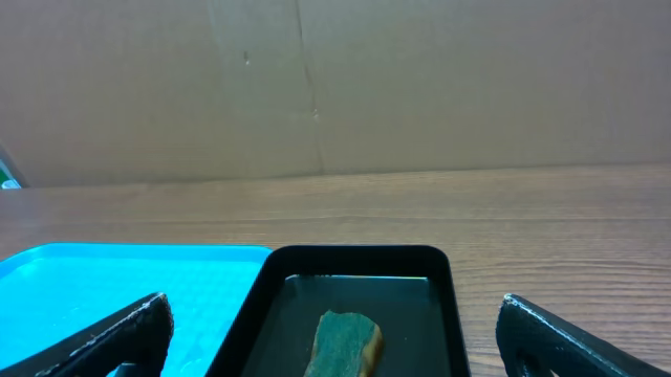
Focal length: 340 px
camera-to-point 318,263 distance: 37.6 centimeters.
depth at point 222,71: 60.1 centimeters.
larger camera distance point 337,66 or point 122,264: Point 337,66.
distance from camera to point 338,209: 52.6 centimeters.
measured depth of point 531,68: 52.3 centimeters.
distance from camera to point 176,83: 62.4 centimeters.
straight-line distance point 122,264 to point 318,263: 27.9 centimeters.
